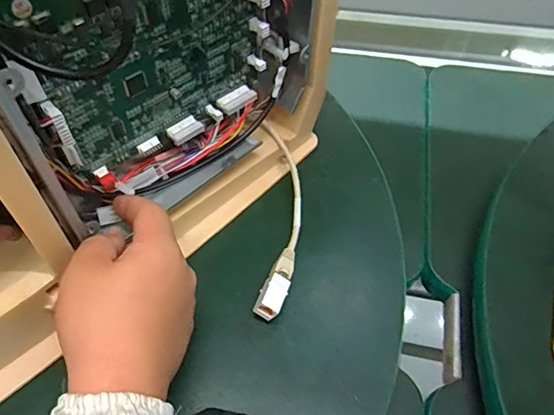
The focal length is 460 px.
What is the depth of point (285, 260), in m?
0.374
